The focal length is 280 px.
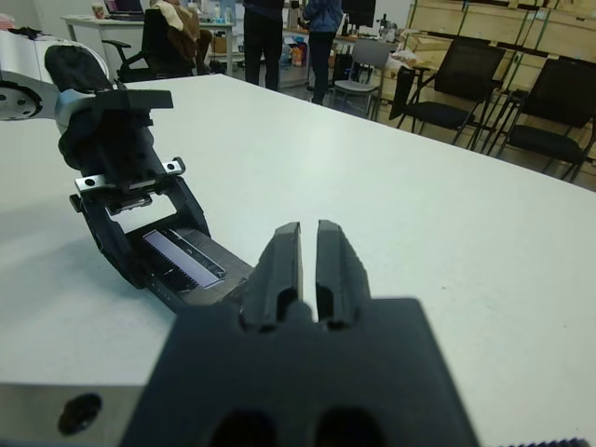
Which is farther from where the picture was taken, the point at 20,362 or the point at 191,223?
the point at 191,223

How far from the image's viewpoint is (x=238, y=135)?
0.493m

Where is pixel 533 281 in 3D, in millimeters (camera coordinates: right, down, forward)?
(222, 42, 270)

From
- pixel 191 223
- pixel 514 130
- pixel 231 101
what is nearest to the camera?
pixel 191 223

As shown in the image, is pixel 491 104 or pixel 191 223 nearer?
pixel 191 223

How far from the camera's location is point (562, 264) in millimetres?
293

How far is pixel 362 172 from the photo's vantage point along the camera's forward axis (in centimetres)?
42.3

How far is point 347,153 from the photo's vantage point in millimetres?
477

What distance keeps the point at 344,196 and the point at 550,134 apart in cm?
228.8

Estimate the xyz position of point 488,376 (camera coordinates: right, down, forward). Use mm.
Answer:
(126, 96, 191)

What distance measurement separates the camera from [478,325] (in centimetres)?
22.4

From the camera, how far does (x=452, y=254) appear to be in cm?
29.1

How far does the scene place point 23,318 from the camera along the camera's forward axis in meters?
0.190

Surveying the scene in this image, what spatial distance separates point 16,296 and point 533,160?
2.739 metres

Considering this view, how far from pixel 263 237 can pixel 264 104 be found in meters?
0.494

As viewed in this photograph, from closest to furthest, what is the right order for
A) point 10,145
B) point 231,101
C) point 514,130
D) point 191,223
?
point 191,223
point 10,145
point 231,101
point 514,130

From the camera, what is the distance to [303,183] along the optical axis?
37.9 centimetres

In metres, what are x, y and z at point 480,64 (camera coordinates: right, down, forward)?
(1.255, -1.261, 1.975)

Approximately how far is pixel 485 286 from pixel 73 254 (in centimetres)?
37.6

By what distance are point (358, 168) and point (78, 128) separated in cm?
34.2

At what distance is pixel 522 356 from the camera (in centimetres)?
20.6

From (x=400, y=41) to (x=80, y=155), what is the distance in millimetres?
2937

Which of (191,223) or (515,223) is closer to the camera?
(191,223)
